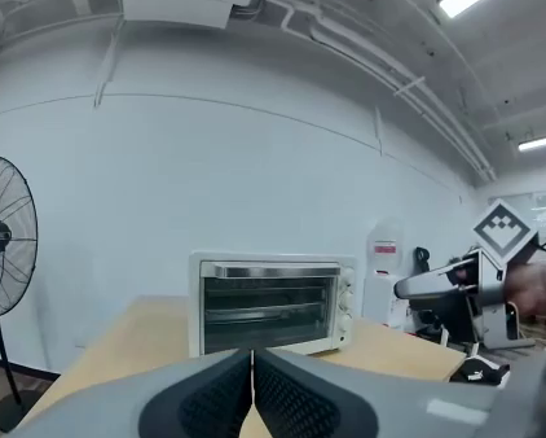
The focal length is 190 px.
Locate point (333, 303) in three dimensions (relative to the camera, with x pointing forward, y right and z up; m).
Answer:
(0.465, 0.159, -0.213)

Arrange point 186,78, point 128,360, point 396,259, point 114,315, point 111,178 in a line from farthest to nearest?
point 396,259
point 186,78
point 111,178
point 114,315
point 128,360

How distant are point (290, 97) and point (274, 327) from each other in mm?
1841

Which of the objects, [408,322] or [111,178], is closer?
[111,178]

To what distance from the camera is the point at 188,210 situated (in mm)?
1177

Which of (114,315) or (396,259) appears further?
(396,259)

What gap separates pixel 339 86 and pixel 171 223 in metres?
2.201

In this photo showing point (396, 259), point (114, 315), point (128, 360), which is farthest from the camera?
point (396, 259)

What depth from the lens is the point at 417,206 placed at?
7.227 ft

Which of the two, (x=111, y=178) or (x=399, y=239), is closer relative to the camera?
(x=111, y=178)

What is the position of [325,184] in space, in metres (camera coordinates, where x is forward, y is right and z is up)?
(1.631, 0.433, 0.289)

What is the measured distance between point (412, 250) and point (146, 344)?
101.60 inches

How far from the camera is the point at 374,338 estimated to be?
0.546 metres

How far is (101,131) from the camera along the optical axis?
1.029 m

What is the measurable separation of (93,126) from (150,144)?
18.46 inches

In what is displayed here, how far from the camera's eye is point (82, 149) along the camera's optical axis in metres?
0.958

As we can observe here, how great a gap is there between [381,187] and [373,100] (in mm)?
1171

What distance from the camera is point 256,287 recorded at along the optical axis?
41.5 cm

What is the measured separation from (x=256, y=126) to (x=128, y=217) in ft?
3.664

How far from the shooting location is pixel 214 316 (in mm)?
366

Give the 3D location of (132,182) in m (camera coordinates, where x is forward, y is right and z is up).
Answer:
(1.068, -0.874, 0.265)

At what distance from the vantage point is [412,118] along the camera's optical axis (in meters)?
2.549

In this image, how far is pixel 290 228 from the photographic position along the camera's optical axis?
56.57 inches
